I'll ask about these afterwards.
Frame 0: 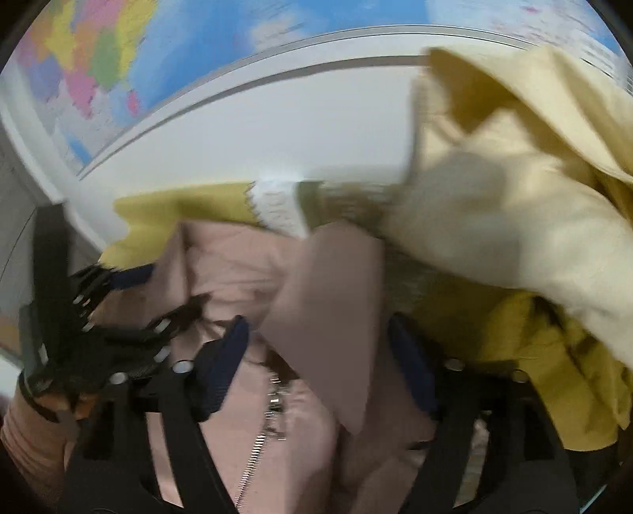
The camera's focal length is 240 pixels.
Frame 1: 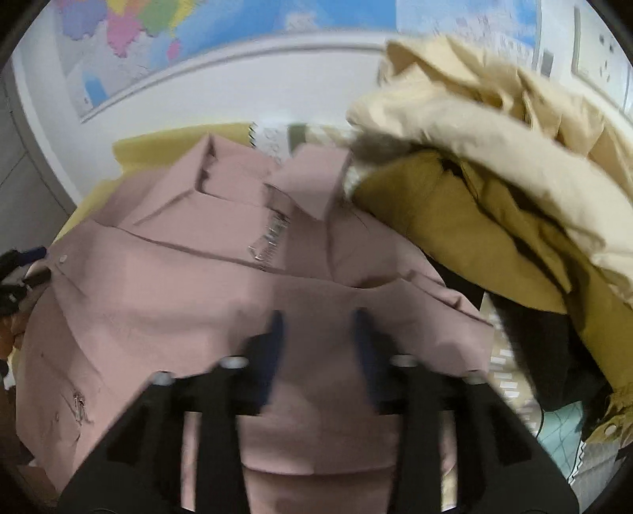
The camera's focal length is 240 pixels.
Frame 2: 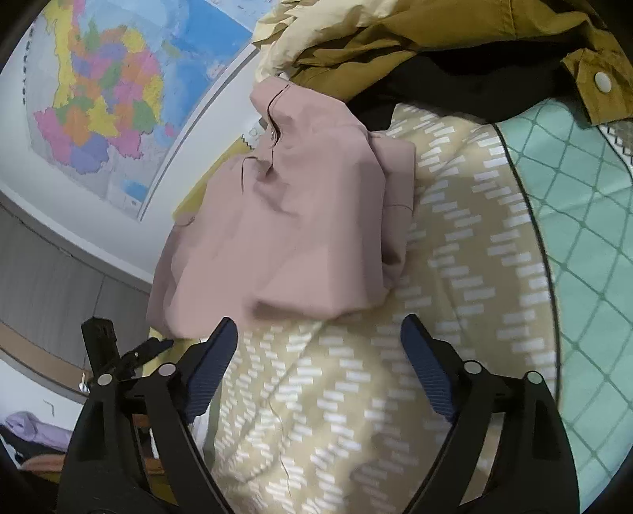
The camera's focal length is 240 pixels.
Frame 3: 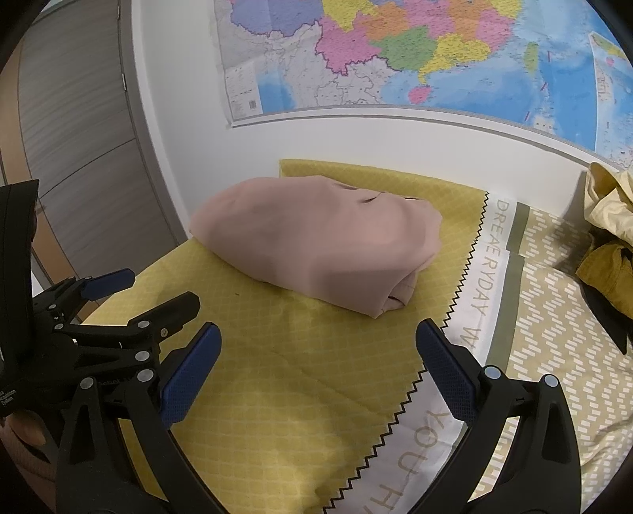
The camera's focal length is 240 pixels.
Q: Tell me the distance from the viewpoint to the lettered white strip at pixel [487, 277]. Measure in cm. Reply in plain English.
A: The image puts the lettered white strip at pixel [487, 277] at a depth of 22.5 centimeters.
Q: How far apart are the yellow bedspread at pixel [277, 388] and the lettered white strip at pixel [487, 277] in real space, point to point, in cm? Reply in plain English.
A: The yellow bedspread at pixel [277, 388] and the lettered white strip at pixel [487, 277] sit about 24.3 centimeters from each other.
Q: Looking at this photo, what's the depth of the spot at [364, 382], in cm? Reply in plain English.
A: The camera's distance to the spot at [364, 382] comes out to 16.6 centimeters.
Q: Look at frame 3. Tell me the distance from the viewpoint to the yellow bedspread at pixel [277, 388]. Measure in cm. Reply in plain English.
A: The yellow bedspread at pixel [277, 388] sits 16.9 centimeters from the camera.
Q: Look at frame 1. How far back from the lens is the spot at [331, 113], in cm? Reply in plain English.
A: The depth at the spot at [331, 113] is 24.6 centimeters.
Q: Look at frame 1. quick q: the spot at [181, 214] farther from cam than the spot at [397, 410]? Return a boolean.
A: true
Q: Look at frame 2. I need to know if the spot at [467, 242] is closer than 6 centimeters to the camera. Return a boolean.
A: false
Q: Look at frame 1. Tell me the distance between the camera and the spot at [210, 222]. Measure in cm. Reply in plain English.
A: The z-distance from the camera to the spot at [210, 222] is 20.6 centimeters.
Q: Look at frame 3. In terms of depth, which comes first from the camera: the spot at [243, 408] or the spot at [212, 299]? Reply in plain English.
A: Of the spot at [243, 408] and the spot at [212, 299], the lower depth value goes to the spot at [243, 408].
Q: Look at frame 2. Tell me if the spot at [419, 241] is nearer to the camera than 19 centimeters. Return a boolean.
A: true
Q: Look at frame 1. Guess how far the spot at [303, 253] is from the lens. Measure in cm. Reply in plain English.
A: Along the camera's viewing axis, the spot at [303, 253] is 16.6 centimeters out.
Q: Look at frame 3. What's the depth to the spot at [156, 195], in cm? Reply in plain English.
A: The estimated depth of the spot at [156, 195] from the camera is 106.4 centimeters.
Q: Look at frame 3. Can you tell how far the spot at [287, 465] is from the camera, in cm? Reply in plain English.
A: The depth of the spot at [287, 465] is 11.8 centimeters.
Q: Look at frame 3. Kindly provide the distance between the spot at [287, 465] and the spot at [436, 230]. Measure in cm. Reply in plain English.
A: The spot at [436, 230] lies at a distance from the spot at [287, 465] of about 22.8 centimeters.
